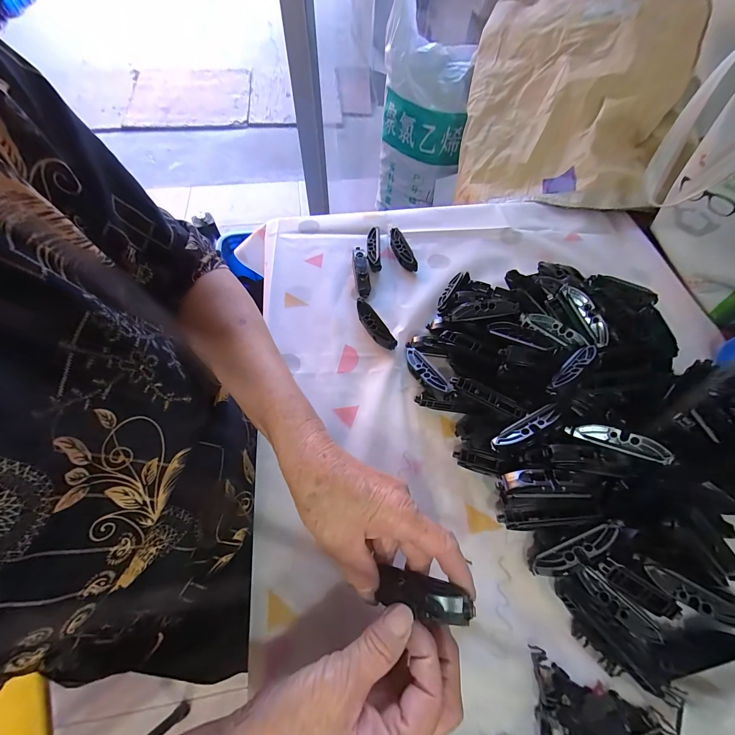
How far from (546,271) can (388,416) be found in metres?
0.284

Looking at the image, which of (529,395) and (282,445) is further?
(529,395)

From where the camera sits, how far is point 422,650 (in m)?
0.189

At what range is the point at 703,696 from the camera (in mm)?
228

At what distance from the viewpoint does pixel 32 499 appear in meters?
0.173

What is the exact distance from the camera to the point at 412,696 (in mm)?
176

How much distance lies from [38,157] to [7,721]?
2.154 ft

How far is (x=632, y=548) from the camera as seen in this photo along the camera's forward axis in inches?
10.26

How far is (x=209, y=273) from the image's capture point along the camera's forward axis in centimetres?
28.5

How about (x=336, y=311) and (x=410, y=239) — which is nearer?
(x=336, y=311)

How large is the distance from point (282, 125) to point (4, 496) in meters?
2.102

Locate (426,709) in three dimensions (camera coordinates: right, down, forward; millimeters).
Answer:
(32, 185, 170)

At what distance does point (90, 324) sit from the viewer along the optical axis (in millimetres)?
191

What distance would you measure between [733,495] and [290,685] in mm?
404

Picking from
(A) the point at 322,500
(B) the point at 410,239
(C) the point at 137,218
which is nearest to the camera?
(A) the point at 322,500

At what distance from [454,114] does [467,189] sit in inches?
10.65

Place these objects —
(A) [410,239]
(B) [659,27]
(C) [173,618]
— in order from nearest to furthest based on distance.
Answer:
(C) [173,618] < (A) [410,239] < (B) [659,27]

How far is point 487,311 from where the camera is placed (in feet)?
1.156

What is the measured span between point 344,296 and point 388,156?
2.308 ft

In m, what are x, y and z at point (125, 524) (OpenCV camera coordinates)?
(-0.174, 0.113, 0.226)

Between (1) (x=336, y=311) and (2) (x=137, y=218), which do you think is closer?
(2) (x=137, y=218)

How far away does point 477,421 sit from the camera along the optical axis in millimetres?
325

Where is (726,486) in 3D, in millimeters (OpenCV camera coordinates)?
(336, 112, 295)
